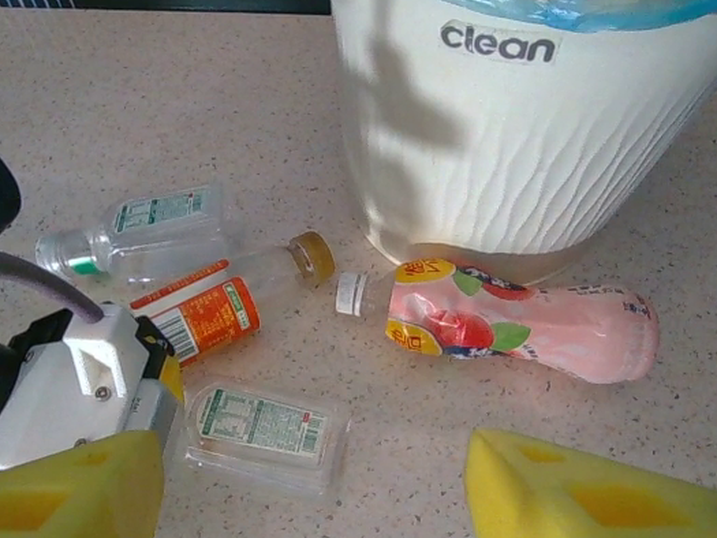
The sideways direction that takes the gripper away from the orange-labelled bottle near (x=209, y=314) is right.
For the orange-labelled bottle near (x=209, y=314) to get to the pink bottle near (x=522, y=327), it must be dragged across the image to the right.
